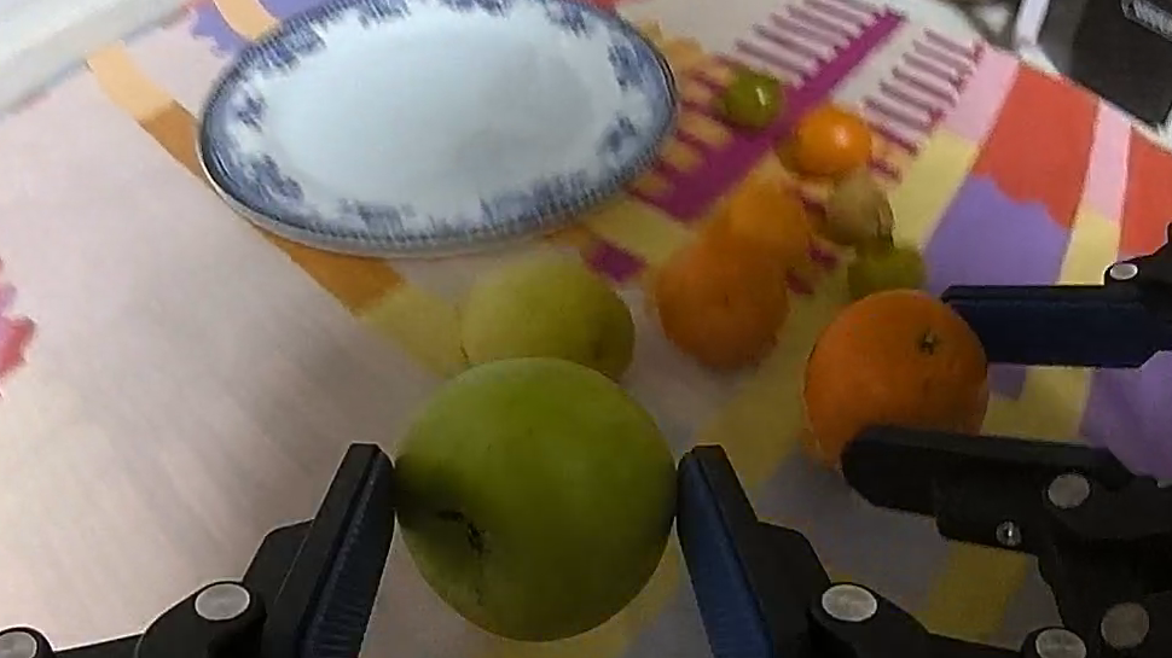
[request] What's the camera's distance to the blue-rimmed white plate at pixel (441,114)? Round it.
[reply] about 33 cm
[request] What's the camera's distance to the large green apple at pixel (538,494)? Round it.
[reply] about 11 cm
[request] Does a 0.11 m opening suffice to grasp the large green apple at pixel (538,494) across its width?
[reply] yes
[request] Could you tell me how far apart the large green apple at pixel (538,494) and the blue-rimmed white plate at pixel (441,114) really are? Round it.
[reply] about 25 cm
